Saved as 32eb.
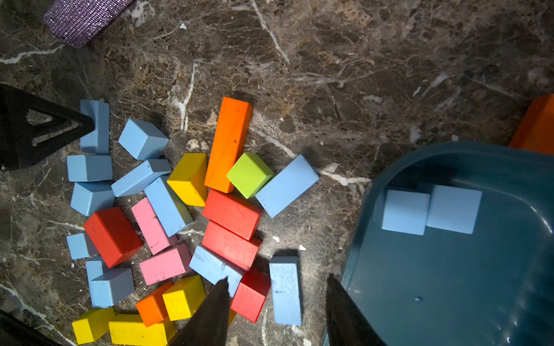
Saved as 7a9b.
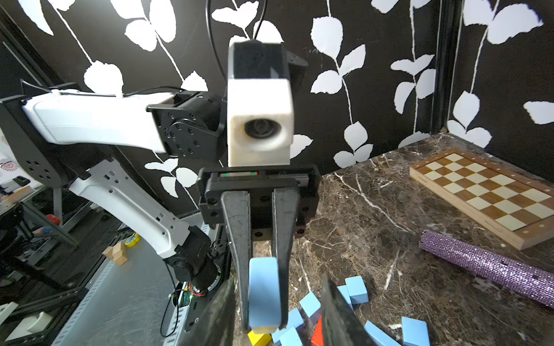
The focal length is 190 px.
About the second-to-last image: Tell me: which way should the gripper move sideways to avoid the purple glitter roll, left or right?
right

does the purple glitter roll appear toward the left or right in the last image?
right

